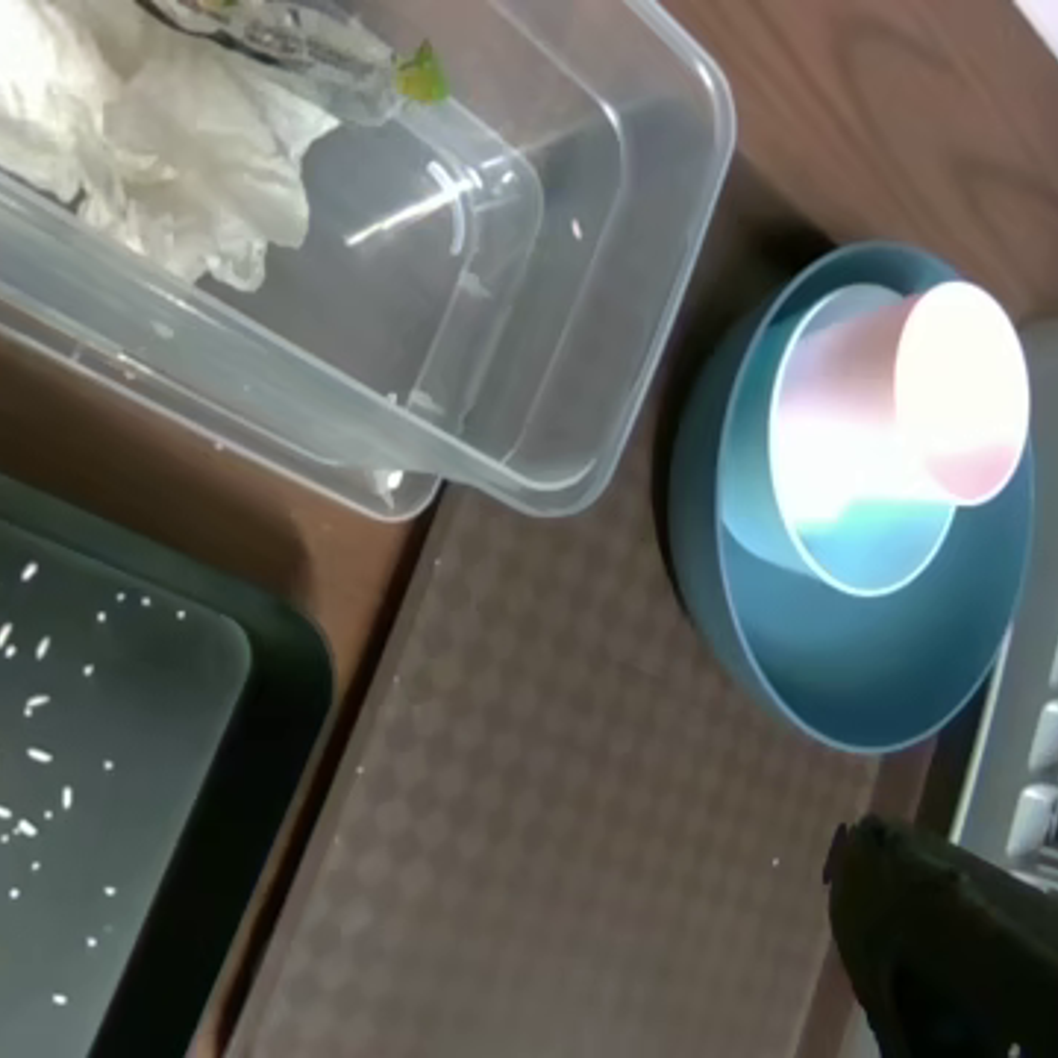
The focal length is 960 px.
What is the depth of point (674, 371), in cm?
38.5
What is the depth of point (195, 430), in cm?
28.9
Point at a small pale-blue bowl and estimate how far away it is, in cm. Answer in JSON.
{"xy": [865, 665], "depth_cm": 41.1}
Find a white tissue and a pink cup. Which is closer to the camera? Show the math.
White tissue: pixel (133, 119), depth: about 24.0 cm
Pink cup: pixel (903, 386), depth: about 31.0 cm
Depths: 24.0 < 31.0
Closer: white tissue
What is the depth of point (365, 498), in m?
0.317
